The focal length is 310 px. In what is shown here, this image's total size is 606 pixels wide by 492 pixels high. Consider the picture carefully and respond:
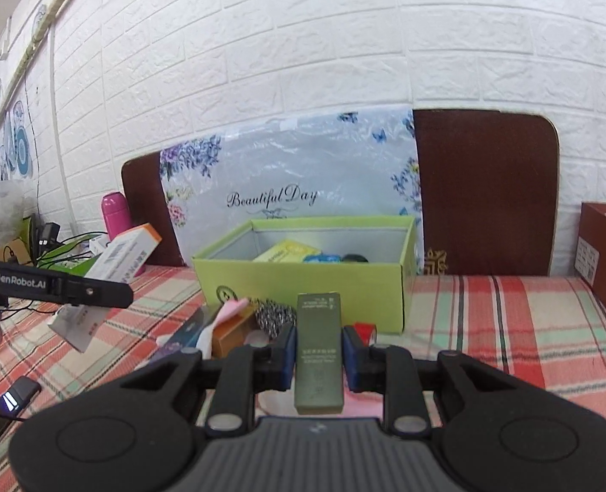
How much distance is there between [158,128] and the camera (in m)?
0.59

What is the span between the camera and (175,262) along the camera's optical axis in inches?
26.63

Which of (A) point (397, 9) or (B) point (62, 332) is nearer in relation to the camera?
(B) point (62, 332)

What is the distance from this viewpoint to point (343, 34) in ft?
1.31

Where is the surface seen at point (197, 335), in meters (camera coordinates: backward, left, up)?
(-0.347, 0.124, -0.104)

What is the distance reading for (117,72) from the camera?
1.919 ft

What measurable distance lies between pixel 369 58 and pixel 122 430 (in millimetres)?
493

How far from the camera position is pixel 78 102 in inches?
26.60

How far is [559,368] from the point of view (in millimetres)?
220

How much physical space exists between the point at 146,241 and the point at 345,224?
31.3 cm

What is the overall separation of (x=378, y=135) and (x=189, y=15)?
45.1cm

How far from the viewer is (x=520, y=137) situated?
34.0 centimetres

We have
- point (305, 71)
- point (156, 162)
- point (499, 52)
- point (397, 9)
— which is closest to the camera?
point (499, 52)

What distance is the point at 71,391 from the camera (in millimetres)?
300

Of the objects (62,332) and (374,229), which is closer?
(62,332)

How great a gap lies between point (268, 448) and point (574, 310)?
0.41m

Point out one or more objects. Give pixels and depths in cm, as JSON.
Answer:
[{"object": "open lime-green box", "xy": [312, 283], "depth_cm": 35.1}, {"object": "slim dark green box", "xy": [318, 353], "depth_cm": 12.1}]

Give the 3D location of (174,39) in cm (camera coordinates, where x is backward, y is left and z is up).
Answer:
(-50.2, 26.3, 41.9)
